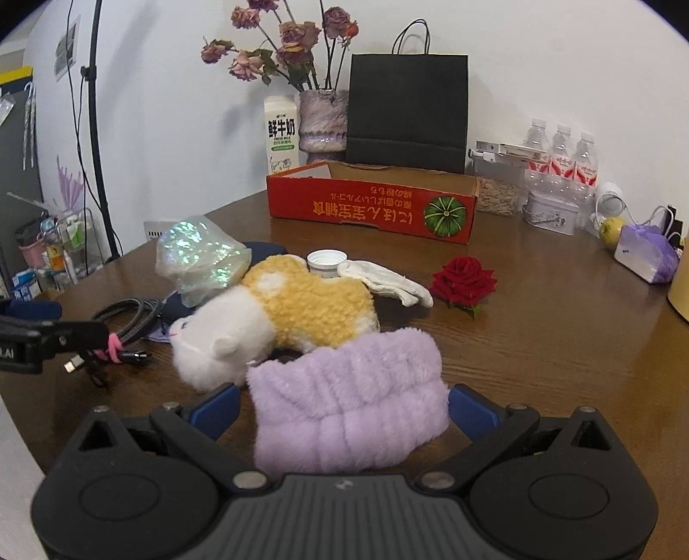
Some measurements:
- Which one is less deep in the scene, the spot at (612, 381) or the spot at (495, 312)? Reply in plain English.
- The spot at (612, 381) sits closer.
- Estimate depth: the spot at (570, 155). Answer in centimetres. Reply in plain English.
- Roughly 51.0 cm.
- Estimate how far from the lens the spot at (209, 243) is. Answer in centimetres. Reply in plain English.
- 19.6 cm.
- How far back from the lens is the spot at (405, 134), in centimetres? Reply in plain English.
- Around 55.8 cm.
- What's the camera depth reading for the spot at (445, 309), in centimetres? Reply in plain English.
- Looks like 27.0 cm.
- For this image, determine the depth of the spot at (188, 94). Answer in centimetres. Reply in plain English.
- Roughly 77.1 cm.
- Any idea how far the spot at (188, 94) is from the spot at (570, 155), in centimetres? Reply in plain English.
- approx 109.6 cm
- Distance between the spot at (495, 312) and the spot at (209, 243) please
Answer in centimetres. Reply in plain English.
- About 24.2 cm, straight-line.
